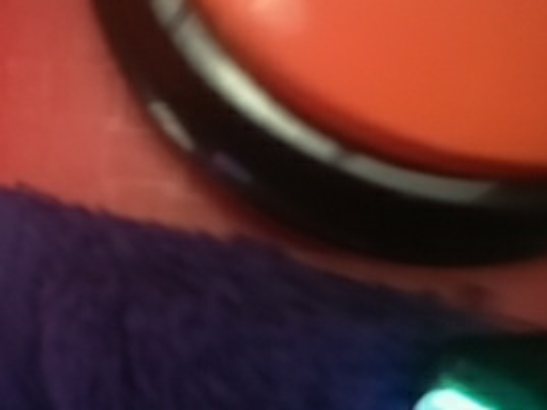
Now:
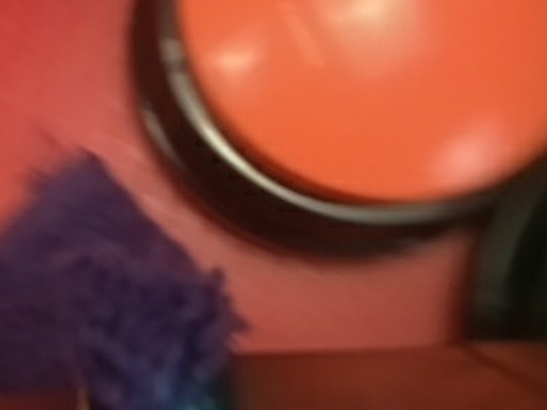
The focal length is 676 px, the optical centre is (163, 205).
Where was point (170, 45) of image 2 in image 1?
[169, 1]
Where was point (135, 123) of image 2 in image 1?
[156, 143]
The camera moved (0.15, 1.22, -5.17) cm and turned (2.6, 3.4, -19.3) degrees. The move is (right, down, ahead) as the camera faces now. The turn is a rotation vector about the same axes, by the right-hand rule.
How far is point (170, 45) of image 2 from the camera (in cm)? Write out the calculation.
In image 1: (169, 1)
Lens distortion: small
Corrected for the turn = (169, 1) rotated by (-2.6, -3.4, 19.3) degrees = (191, 40)
Parallax in x = 191 - 170 = 21 px
Pixels from centre = 191 - 163 = 28 px
Depth = (focal length × move right - pixels from centre × move ahead) / parallax = (676 × 0.15 - 28 × (-5.17)) / 21 = (101.4 - (-144.76)) / 21 = 246.16 / 21 = 11.7 cm
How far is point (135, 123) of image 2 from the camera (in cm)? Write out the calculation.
In image 1: (156, 143)
Lens distortion: small
Corrected for the turn = (156, 143) rotated by (-2.6, -3.4, 19.3) degrees = (132, 168)
Parallax in y = 168 - 123 = 45 px
Pixels from centre = 168 - 205 = -37 px
Depth = (focal length × move down - pixels from centre × move ahead) / parallax = (676 × 1.22 - (-37) × (-5.17)) / 45 = (824.72 - 191.29) / 45 = 633.43 / 45 = 14.1 cm
